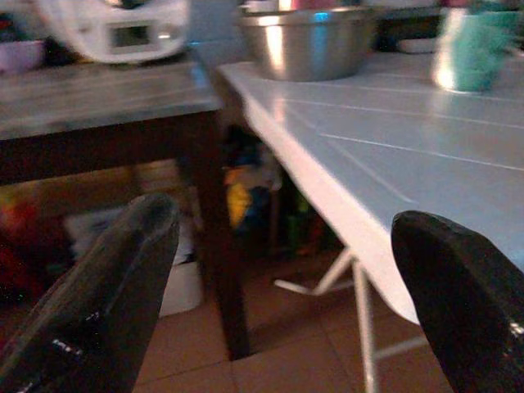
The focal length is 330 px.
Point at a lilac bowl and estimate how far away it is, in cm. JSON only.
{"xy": [20, 56], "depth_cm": 82.8}
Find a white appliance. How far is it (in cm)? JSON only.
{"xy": [148, 30], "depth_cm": 78.2}
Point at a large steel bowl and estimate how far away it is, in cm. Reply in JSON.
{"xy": [284, 59], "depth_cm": 52.1}
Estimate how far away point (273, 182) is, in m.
0.94
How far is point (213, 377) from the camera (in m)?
0.88
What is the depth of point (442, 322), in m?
0.08
